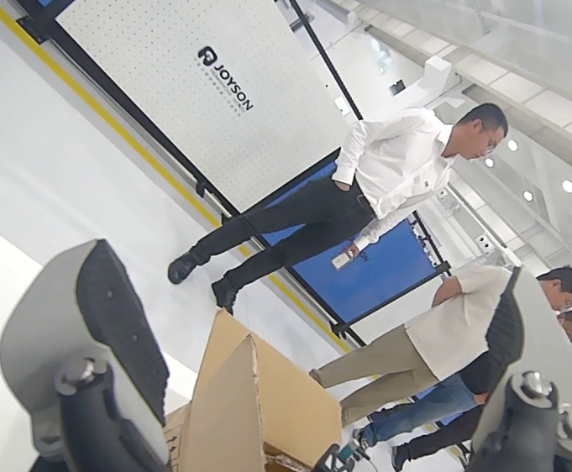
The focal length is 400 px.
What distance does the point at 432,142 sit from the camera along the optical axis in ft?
6.31

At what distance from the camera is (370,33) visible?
6215mm

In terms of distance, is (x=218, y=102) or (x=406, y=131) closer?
(x=406, y=131)

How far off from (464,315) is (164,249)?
1566 mm

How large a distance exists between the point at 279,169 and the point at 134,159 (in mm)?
909

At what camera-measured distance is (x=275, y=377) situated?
0.53m

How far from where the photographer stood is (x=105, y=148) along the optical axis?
2125 mm

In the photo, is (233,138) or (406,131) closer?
(406,131)

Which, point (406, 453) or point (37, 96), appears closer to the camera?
point (37, 96)

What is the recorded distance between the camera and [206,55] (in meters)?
2.30

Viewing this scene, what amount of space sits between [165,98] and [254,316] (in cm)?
139.4

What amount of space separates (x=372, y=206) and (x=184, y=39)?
1.38 meters

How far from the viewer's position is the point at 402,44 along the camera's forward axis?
616.4cm

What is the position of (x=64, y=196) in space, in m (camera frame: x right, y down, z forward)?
(-0.884, -0.156, 1.644)

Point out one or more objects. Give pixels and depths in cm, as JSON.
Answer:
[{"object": "box", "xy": [247, 398], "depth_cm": 32.4}]

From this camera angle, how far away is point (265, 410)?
0.49 meters

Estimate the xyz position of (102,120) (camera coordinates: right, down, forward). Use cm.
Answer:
(-100.5, -63.2, 225.9)

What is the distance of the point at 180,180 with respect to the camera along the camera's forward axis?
2.67 meters
